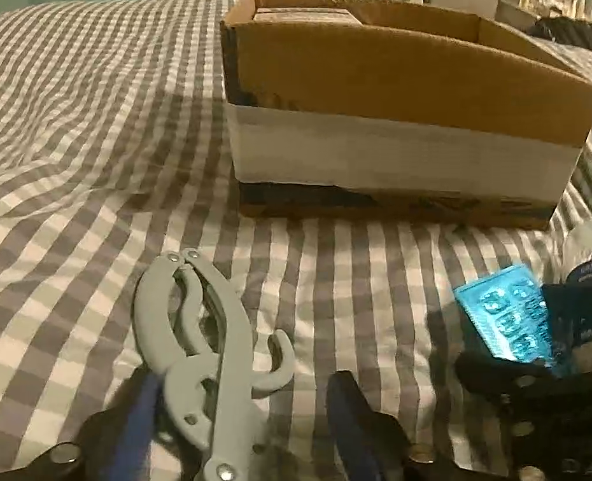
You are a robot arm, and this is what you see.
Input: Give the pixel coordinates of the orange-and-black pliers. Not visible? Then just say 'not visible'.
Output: not visible
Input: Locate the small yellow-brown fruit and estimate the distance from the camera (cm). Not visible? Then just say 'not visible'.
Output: not visible
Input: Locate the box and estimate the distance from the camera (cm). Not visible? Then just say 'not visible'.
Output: (396, 111), 17.4 cm
